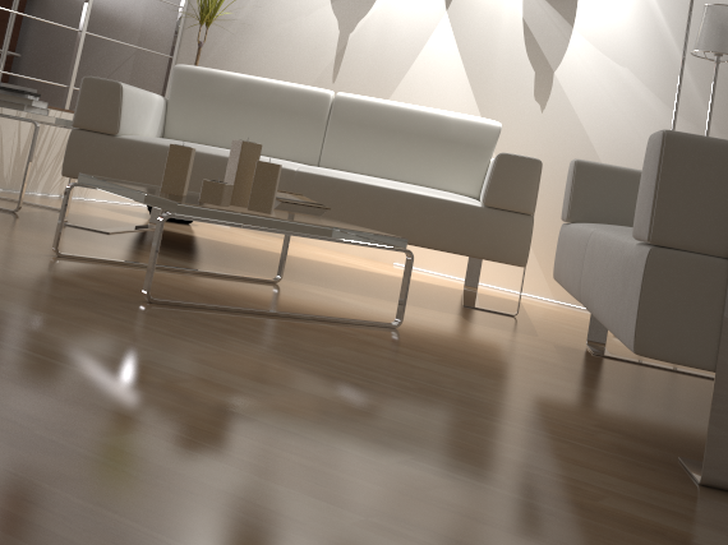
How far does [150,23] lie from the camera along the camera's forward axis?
652 centimetres

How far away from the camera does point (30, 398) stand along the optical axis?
5.48 ft

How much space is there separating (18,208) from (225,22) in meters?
2.19

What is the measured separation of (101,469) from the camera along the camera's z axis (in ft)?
4.64

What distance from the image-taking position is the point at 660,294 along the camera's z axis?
6.50ft

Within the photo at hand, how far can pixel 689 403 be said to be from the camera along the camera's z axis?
2924 mm

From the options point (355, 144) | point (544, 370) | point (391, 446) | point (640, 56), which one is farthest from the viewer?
point (640, 56)

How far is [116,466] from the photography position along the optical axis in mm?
1436

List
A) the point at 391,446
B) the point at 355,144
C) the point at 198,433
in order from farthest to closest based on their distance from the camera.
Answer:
1. the point at 355,144
2. the point at 391,446
3. the point at 198,433

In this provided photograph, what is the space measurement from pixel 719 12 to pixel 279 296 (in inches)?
82.7

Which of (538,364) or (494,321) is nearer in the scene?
(538,364)

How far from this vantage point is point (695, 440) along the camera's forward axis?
242cm

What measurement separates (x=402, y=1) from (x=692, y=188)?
12.9 ft

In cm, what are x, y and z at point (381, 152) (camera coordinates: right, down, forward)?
(7, -50, 473)

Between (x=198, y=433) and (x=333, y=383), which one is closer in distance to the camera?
(x=198, y=433)

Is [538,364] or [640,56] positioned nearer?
[538,364]

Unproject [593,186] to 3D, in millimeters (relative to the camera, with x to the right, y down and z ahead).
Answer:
(715, -265, 3540)

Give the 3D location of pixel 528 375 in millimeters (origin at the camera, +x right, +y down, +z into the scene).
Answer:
(397, 241, 2855)

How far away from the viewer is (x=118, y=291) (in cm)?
289

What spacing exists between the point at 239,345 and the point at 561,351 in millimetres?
1323

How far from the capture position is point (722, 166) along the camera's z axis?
6.42 ft

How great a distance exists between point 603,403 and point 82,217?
287 centimetres

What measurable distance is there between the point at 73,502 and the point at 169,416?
455 mm
